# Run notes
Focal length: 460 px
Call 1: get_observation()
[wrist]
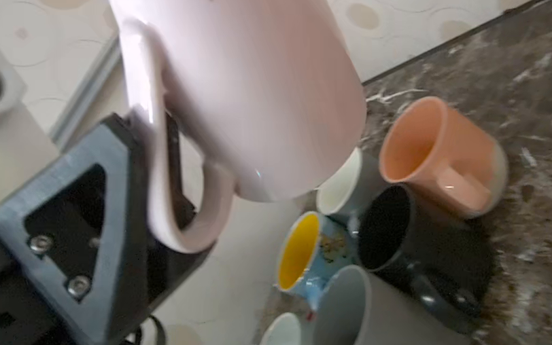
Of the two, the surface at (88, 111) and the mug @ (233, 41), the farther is the surface at (88, 111).
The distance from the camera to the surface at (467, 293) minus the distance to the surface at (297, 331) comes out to -11 cm.
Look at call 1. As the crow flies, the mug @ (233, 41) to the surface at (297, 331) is 40 cm.
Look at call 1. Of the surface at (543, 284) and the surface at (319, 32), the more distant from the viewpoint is the surface at (543, 284).
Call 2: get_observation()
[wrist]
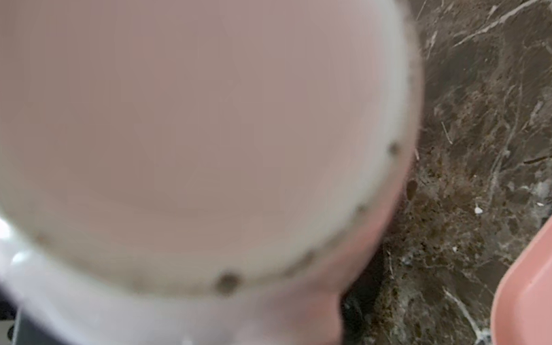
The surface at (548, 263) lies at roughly 24 cm from the camera.
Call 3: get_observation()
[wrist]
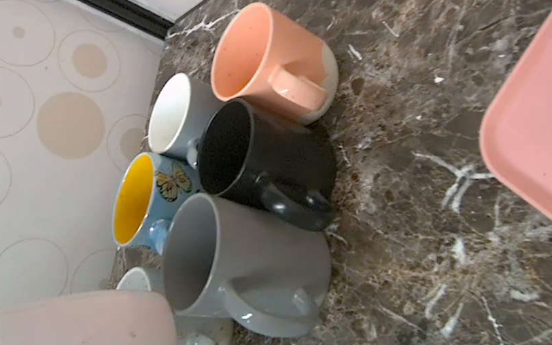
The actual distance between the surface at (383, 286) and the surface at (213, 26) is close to 48 cm.
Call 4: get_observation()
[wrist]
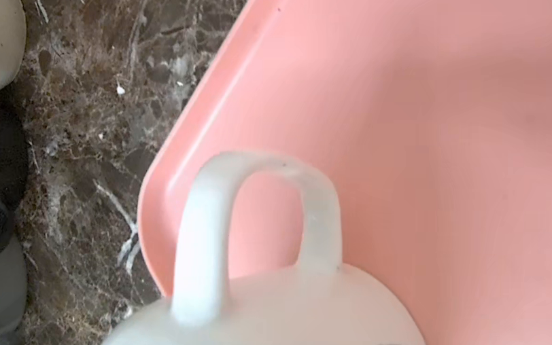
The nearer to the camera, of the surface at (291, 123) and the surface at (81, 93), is the surface at (291, 123).
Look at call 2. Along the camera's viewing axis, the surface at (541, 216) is 26 cm out.
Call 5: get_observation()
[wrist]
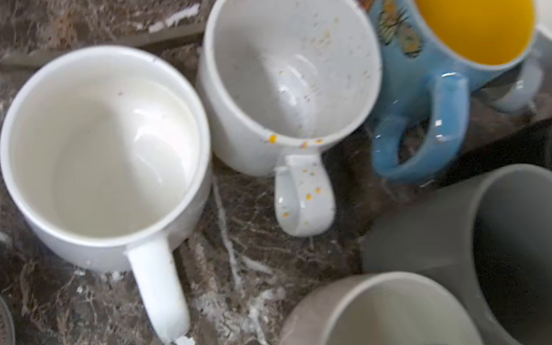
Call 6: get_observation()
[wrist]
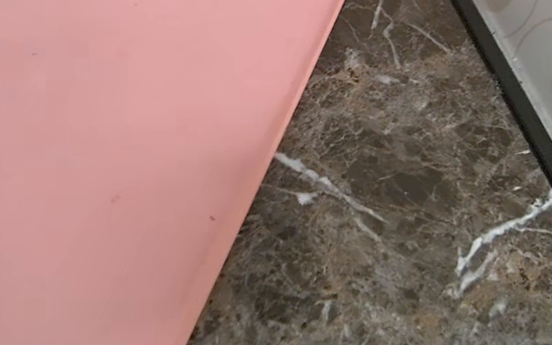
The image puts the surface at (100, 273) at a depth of 23 cm.
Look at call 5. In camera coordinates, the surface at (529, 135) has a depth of 25 cm.
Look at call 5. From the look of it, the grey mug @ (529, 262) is 25 cm from the camera.
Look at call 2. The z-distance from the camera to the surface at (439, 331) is 32 cm.
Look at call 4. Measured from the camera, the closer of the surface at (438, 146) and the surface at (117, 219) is the surface at (438, 146).
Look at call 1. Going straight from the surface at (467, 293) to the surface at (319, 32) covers 31 cm.
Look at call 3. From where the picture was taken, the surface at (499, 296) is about 27 cm away.
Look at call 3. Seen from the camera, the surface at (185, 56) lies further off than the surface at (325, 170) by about 33 cm.
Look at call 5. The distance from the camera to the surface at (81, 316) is 26 cm.
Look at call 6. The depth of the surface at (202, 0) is 29 cm.
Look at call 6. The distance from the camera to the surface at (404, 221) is 26 cm.
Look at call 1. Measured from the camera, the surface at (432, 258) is 38 cm away.
